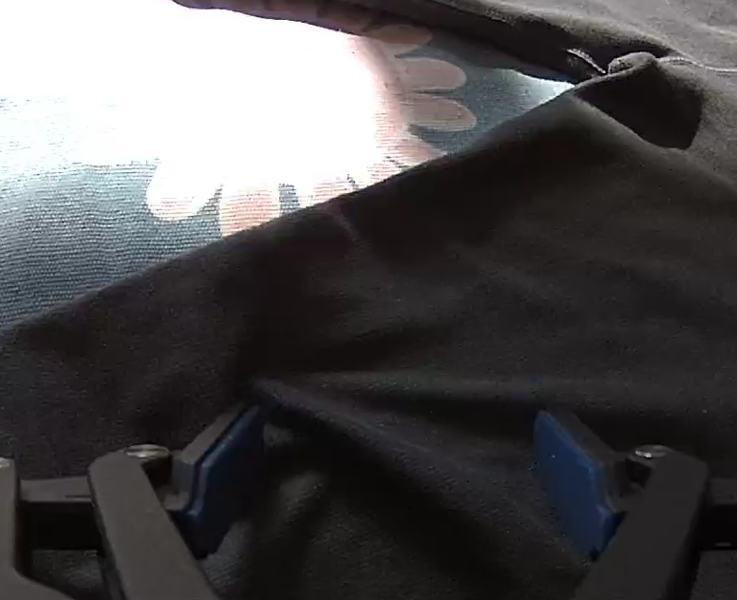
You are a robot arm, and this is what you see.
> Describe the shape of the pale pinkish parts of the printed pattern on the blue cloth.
They are rounded, elongated petal shapes.
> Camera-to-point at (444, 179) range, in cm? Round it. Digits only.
22
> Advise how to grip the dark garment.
Pinch a raised fold gently
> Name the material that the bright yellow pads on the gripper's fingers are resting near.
The gripper's pads are blue, not yellow, and they are near dark fabric.
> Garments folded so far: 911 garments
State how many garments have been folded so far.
So far, 911 garments have been folded.
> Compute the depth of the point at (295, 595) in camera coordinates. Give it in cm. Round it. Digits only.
15
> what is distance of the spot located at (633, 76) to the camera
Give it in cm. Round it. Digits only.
25
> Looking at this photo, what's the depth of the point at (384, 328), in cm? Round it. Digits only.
19
